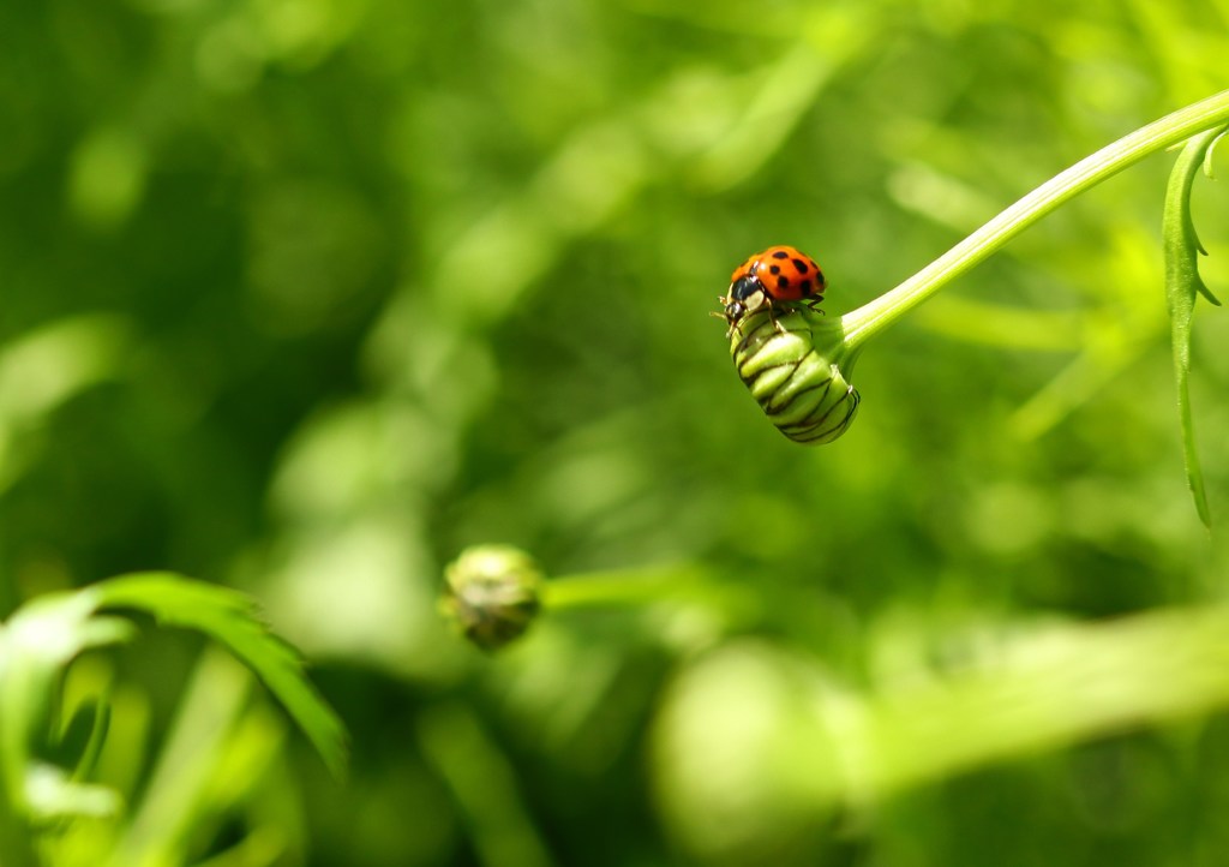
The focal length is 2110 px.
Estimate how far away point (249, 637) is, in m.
0.137
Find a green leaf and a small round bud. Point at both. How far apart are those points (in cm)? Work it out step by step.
Green leaf: pixel (240, 641), depth ~ 13.7 cm
Small round bud: pixel (797, 372), depth ~ 12.9 cm
Gap across the image ~ 3.9 cm
Depth gap = 13.7 - 12.9 = 0.8 cm
Total distance = sqrt(gap across the image**2 + depth gap**2) = sqrt(3.9**2 + 0.8**2) = 4.0 cm
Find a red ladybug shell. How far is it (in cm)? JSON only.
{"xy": [783, 273], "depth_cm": 14.1}
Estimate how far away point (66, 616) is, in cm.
13.7
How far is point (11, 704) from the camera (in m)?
0.135
